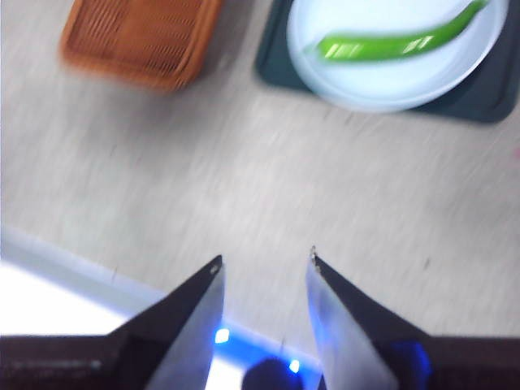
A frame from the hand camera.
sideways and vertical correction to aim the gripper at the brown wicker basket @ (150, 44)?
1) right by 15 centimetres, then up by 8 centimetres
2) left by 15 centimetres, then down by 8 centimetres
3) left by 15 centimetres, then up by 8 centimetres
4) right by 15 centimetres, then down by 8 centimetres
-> 3) left by 15 centimetres, then up by 8 centimetres
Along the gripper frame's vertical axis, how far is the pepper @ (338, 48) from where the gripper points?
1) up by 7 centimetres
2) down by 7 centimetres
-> 1) up by 7 centimetres
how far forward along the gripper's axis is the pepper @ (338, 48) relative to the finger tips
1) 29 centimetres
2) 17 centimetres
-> 1) 29 centimetres
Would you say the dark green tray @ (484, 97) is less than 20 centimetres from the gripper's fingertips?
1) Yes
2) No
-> 2) No
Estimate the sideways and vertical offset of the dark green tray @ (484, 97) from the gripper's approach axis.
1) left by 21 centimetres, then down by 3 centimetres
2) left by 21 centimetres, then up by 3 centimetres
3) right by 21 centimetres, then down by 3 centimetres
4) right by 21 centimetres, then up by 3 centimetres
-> 4) right by 21 centimetres, then up by 3 centimetres
